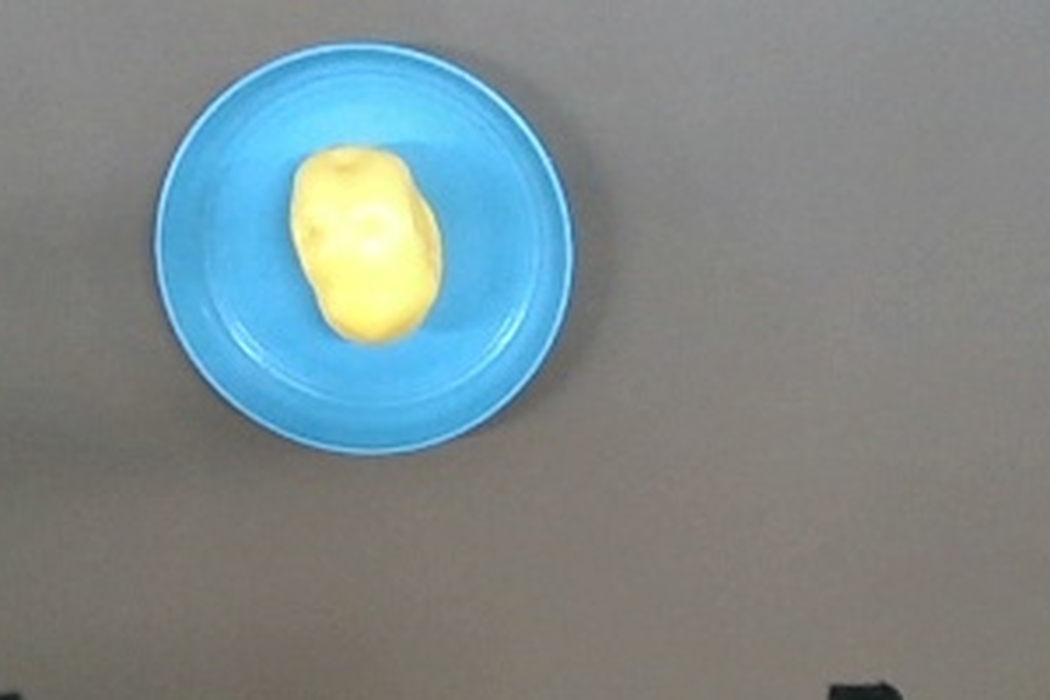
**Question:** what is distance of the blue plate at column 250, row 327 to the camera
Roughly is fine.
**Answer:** It's 65 centimetres away.

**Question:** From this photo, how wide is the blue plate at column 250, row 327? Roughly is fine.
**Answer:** Just about 20 centimetres.

